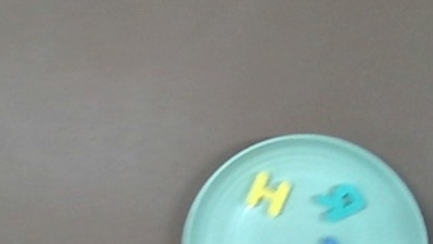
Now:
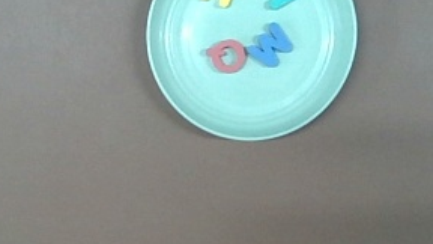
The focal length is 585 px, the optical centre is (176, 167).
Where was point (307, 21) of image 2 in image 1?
[370, 238]
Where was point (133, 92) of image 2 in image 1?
out of view
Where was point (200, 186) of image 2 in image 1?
out of view
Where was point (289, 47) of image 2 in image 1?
out of view
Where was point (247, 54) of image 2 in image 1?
out of view
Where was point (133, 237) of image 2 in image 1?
out of view
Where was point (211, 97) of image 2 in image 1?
out of view
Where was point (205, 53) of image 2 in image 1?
out of view
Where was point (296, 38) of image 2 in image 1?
out of view
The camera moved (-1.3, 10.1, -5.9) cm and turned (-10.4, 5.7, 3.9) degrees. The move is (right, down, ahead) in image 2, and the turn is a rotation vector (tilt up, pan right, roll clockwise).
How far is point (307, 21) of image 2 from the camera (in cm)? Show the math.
Same point in image 1: (370, 238)
Lens distortion: small
With the camera's turn undone = (370, 238) rotated by (10.4, -5.7, -3.9) degrees = (307, 120)
Shift in y = 120 − 21 = 99 px
Pixels from centre = 120 − 167 = -47 px
Depth = (focal length × move down − pixels from centre × move ahead) / shift = (585 × 10.1 − (-47) × (-5.9)) / 99 = (5908.5 − 277.3) / 99 = 5631.2 / 99 = 56.9 cm
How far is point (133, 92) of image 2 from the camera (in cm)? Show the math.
Same point in image 1: out of view, so can't triangulate
Depth by eye ≈ 59.3 cm
